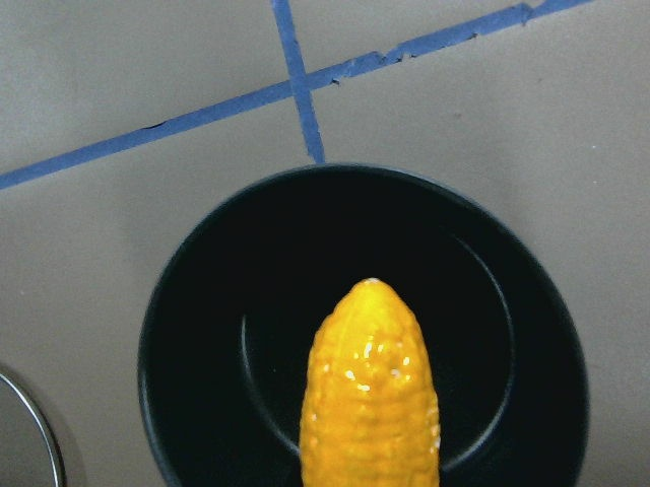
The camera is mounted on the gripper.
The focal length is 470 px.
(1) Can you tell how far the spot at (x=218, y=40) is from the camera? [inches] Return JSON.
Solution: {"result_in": 11.3}
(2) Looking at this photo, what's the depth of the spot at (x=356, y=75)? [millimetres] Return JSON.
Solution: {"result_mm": 269}
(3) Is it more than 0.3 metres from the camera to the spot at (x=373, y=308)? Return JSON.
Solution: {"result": false}
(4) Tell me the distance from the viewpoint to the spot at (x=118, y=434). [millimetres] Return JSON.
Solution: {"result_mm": 305}
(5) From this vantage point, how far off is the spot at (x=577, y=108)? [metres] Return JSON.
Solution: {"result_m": 0.244}
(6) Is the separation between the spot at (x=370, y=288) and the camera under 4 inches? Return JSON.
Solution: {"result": false}
